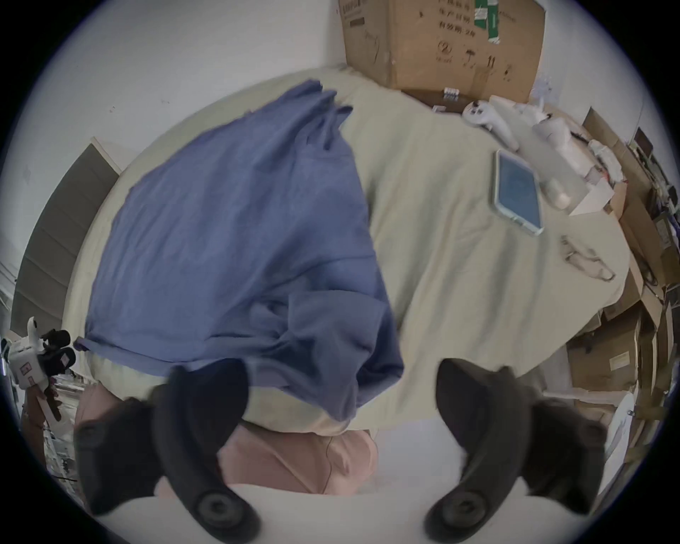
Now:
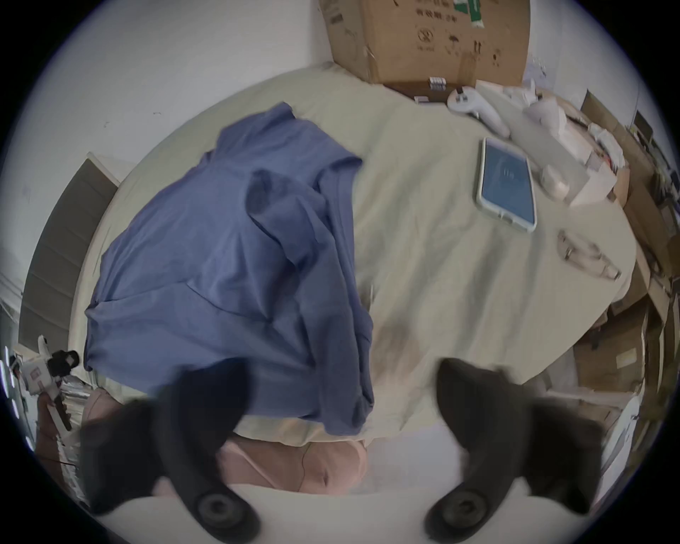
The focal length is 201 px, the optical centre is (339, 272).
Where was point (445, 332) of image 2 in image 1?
[473, 318]
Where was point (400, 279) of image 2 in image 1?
[432, 270]
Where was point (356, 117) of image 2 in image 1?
[378, 120]
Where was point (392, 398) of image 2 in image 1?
[429, 380]
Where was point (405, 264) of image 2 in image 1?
[436, 256]
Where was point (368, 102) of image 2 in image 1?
[388, 107]
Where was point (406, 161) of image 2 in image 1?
[430, 165]
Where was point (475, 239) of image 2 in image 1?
[493, 238]
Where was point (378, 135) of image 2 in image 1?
[401, 139]
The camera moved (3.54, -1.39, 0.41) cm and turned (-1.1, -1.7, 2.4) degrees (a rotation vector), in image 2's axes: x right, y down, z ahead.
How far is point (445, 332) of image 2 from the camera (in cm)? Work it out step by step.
Match in image 1: (473, 318)
Lens distortion: too large to triangulate
Estimated depth ≈ 12.9 cm
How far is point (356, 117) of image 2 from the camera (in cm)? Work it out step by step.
Match in image 1: (378, 120)
Lens distortion: too large to triangulate
Estimated depth ≈ 26.1 cm
